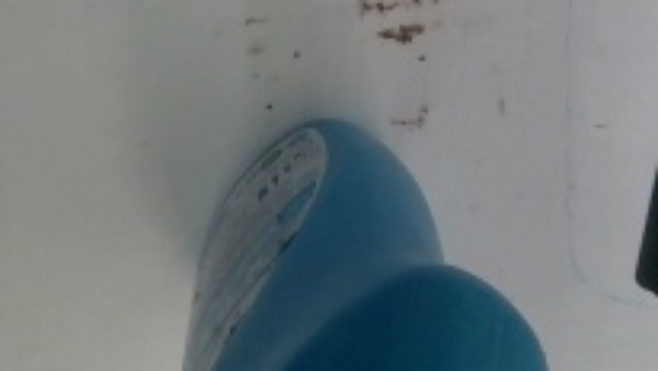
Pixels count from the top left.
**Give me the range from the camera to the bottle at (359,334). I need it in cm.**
9.9

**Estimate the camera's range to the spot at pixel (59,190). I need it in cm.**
26.0

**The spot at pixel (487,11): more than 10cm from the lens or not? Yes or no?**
yes

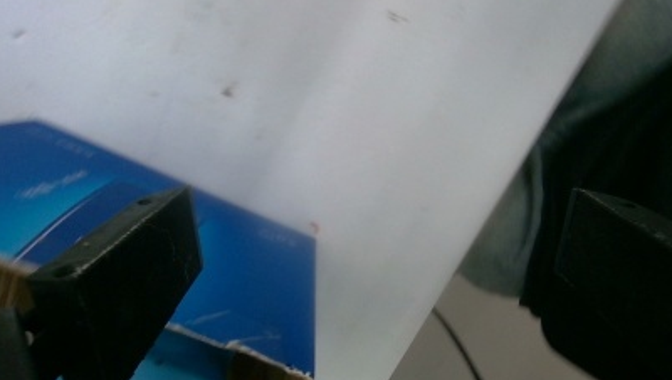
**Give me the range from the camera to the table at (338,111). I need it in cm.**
30.4

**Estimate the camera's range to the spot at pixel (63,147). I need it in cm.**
26.5

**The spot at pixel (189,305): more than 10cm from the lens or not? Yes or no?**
yes

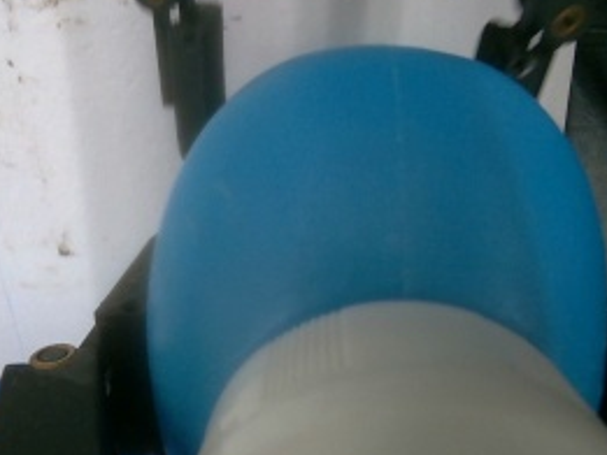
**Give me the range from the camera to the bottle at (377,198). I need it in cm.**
7.7

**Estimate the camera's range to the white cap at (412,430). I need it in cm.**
5.2

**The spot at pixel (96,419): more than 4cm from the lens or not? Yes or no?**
yes

